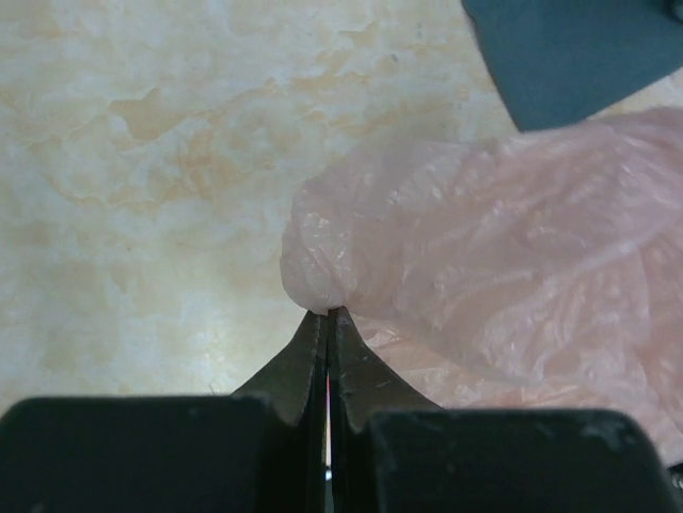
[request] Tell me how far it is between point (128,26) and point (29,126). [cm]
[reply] Estimated: 8.3 centimeters.
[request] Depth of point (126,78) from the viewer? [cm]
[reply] Roughly 27.2 centimeters from the viewpoint.
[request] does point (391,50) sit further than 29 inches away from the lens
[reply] nope
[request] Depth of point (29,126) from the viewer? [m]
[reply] Depth: 0.261 meters.
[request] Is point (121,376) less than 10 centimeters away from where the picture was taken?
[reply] nope
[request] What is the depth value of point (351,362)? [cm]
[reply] That's 9.6 centimeters.
